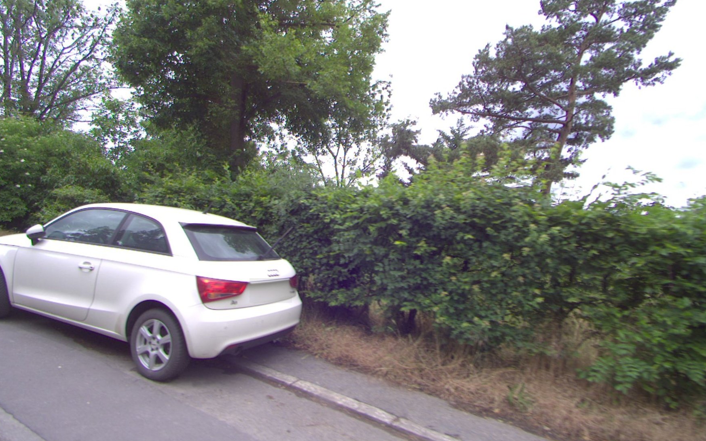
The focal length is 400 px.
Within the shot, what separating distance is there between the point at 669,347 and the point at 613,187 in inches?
51.3

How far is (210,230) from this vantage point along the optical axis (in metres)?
3.86

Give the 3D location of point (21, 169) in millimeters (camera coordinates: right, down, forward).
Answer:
(-8595, -1260, 10559)

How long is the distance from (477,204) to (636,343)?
1.76m

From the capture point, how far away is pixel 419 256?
4283 millimetres

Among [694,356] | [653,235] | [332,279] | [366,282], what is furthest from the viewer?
[332,279]

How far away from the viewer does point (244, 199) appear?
5.71 meters

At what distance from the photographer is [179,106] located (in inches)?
355

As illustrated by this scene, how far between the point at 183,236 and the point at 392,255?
2.10 m

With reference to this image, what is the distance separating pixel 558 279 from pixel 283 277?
2623 mm

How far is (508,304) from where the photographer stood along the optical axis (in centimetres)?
377

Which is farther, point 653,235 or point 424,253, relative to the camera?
point 424,253

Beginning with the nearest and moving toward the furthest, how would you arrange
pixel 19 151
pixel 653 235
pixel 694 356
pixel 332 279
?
pixel 694 356, pixel 653 235, pixel 332 279, pixel 19 151

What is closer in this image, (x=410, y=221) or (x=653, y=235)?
(x=653, y=235)

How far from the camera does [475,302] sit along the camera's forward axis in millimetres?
3914

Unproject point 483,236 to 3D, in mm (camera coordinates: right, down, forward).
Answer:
(1344, 158, 4063)

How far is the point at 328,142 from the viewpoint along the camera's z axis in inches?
504

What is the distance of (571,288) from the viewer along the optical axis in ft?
12.2

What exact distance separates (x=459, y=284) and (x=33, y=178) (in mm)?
12195

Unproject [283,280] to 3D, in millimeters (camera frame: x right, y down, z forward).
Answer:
(-718, 594, 4111)

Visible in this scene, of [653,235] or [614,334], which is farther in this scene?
[614,334]

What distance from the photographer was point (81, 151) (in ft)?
39.8

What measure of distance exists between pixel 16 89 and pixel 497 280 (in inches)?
905
